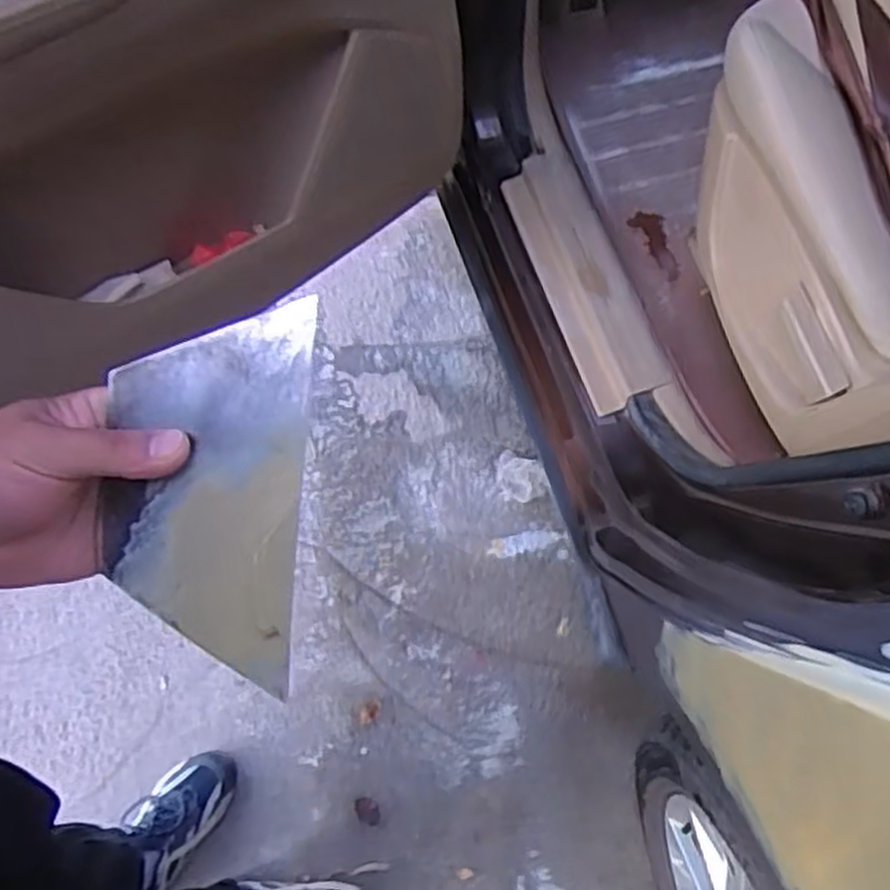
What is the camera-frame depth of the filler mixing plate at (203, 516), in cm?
36.9
